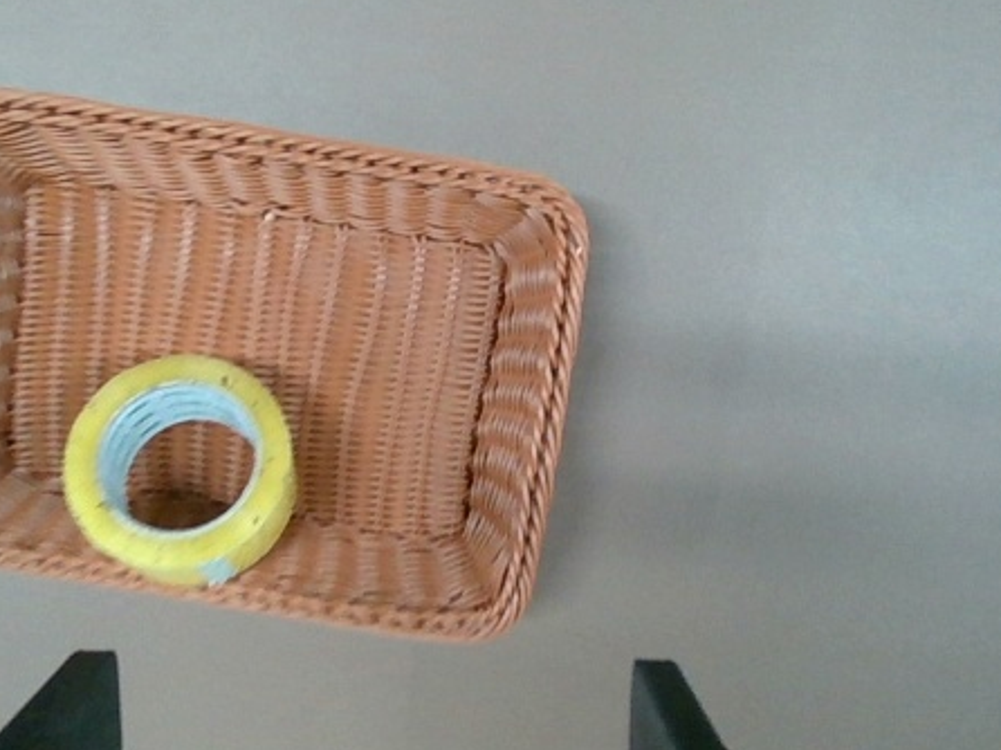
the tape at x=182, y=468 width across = 113 mm
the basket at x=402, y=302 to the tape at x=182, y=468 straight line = 163 mm
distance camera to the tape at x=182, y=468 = 514 mm
